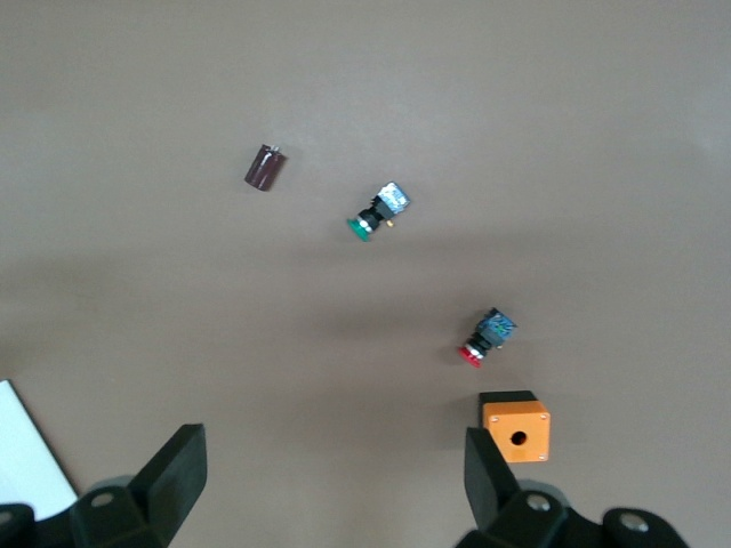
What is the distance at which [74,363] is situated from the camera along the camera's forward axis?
625mm

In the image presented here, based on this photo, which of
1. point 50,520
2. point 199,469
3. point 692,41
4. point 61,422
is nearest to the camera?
point 50,520

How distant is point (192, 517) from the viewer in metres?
0.677

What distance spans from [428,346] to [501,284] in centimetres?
13.0

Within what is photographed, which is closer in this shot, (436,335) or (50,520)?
(50,520)

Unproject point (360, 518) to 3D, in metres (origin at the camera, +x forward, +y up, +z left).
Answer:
(0.673, -0.373, 0.012)

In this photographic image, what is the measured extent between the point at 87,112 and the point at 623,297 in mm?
739

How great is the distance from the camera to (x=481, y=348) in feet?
1.942

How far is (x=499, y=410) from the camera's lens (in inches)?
22.99

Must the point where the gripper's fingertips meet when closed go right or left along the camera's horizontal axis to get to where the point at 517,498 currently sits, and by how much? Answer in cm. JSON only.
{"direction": "right", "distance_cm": 4.8}

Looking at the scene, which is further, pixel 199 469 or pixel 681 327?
pixel 681 327

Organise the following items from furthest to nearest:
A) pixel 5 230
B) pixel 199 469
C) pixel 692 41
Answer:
1. pixel 5 230
2. pixel 692 41
3. pixel 199 469

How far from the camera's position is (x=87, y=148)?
56.2cm

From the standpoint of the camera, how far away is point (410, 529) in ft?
2.216

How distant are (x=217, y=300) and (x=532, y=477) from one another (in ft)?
1.727

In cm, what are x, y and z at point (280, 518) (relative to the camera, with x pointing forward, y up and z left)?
(67.4, -37.4, 13.5)

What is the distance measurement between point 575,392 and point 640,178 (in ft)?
0.989

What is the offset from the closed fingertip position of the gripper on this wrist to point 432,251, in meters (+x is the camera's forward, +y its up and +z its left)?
(0.420, 0.091, -0.095)

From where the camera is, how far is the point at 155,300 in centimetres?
60.4

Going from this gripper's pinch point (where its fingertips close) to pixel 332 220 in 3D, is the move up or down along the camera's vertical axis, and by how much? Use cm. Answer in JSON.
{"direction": "up", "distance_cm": 13.1}

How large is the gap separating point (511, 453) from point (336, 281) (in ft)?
1.067

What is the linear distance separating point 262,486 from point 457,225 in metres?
0.481

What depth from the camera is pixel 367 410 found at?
63.4 centimetres

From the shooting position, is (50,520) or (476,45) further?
(476,45)

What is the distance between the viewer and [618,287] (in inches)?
23.25

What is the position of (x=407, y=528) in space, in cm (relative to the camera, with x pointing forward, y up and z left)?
(67.5, -38.8, -6.0)

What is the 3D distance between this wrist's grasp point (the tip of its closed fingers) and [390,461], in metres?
0.535
